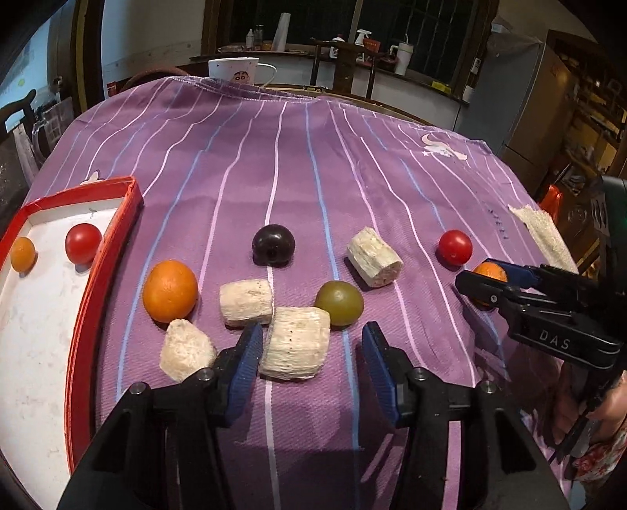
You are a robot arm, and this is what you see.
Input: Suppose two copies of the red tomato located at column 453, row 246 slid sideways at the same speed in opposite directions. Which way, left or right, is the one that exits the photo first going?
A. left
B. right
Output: B.
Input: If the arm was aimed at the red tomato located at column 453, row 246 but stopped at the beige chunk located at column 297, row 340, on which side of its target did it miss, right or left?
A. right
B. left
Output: B.
